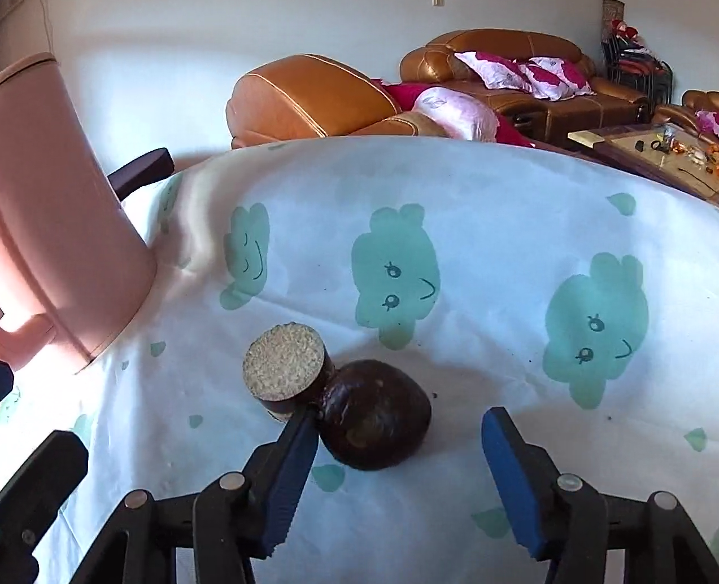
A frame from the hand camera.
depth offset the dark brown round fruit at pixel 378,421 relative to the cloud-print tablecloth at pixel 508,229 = -2.2 centimeters
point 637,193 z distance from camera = 11.1 centimeters
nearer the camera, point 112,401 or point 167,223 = Point 112,401
